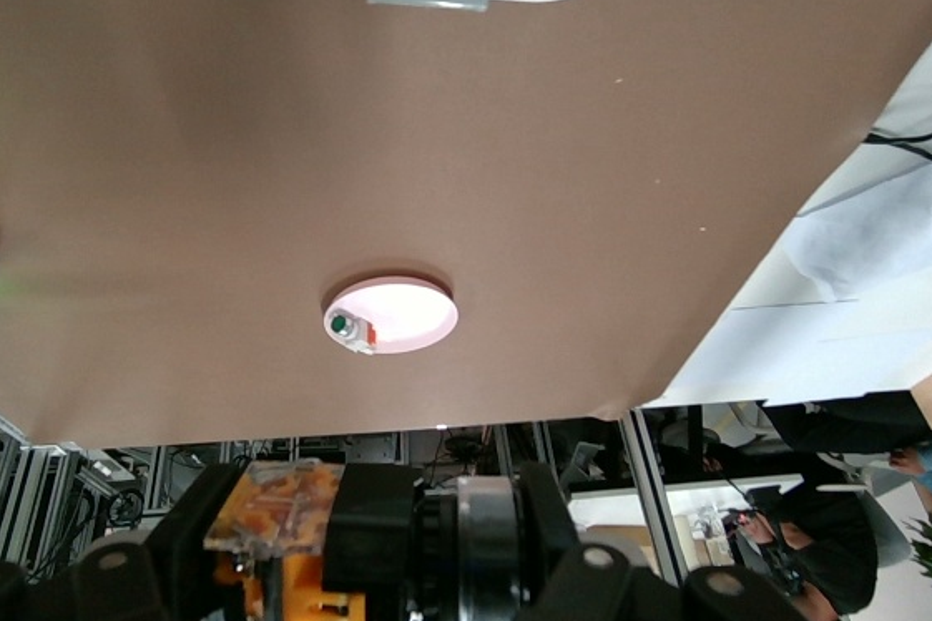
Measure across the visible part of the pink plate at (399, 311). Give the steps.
Physical span ≈ 18.0 cm
Opposite edges: (324, 315), (457, 315)
Span in the image = 457 - 324 = 133 px
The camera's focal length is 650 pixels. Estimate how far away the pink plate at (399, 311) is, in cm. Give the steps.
Distance = focal length · physical span / span in the image = 650 · 18.0 / 133 = 88.0 cm
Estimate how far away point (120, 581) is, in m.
0.105
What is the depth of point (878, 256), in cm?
86.3
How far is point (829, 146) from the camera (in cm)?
68.8
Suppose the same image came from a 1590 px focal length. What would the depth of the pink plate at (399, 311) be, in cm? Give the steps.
Distance = focal length · physical span / span in the image = 1590 · 18.0 / 133 = 215.2 cm
